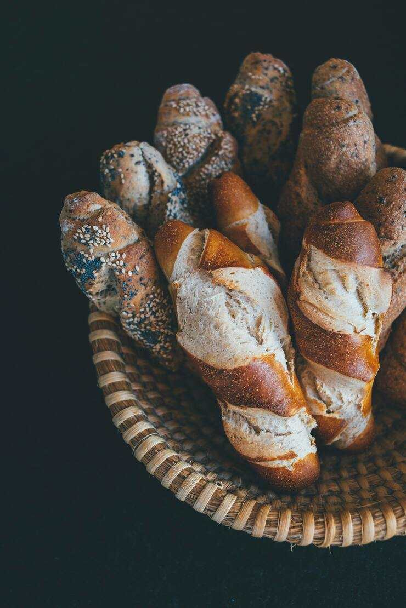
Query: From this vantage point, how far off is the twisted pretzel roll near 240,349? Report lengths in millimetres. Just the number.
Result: 499
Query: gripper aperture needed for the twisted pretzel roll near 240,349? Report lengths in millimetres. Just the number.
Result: 60
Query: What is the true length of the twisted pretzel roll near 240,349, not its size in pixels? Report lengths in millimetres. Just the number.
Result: 175
